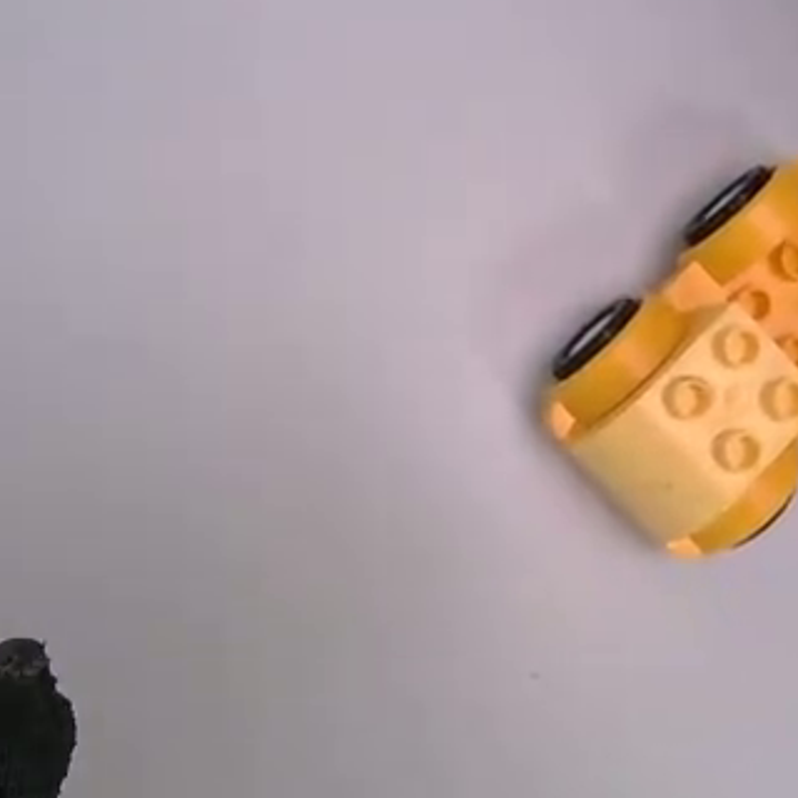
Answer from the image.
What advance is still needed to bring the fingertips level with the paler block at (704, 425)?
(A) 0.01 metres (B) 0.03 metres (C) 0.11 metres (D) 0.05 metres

(C) 0.11 metres

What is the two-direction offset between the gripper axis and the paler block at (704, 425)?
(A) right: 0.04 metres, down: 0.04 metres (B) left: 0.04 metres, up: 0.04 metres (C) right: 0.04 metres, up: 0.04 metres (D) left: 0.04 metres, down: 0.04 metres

(A) right: 0.04 metres, down: 0.04 metres

